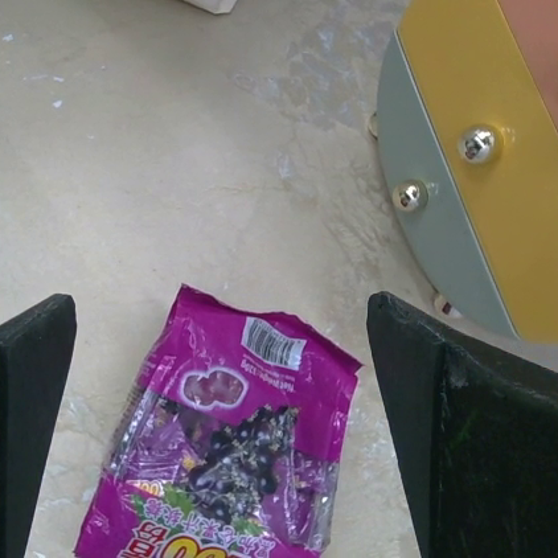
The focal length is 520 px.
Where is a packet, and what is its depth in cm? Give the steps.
Position in the image: (222, 462)
Edges: (122, 419), (335, 479)
Apparent span = sqrt((335 - 122)**2 + (479 - 419)**2) = 221 px
Physical span ~ 12.8 cm
Depth = focal length * physical span / apparent span = 520 * 12.8 / 221 = 30.1 cm
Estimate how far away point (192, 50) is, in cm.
43.3
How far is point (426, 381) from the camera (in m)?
0.106
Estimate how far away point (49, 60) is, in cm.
41.3
